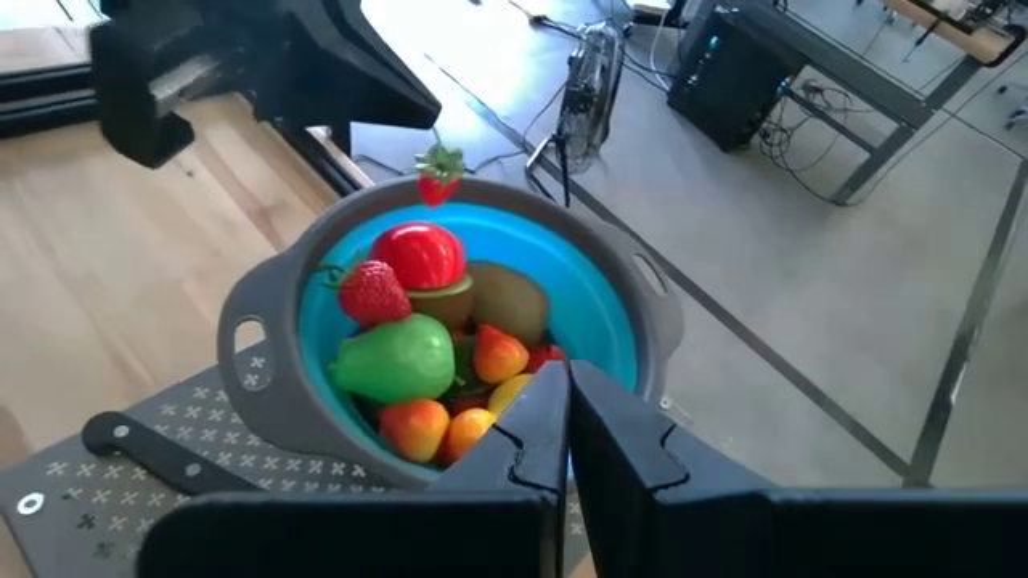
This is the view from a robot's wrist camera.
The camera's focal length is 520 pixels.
(1) After mirroring the image top-to-bottom, which would appear higher, the small strawberry at 436,175 or the green pear? Return JSON.
Solution: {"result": "the green pear"}
(2) Picture a shutter sliding down over the image from the top. Which gets covered first: the green pear or the small strawberry at 436,175? Return JSON.
Solution: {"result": "the small strawberry"}
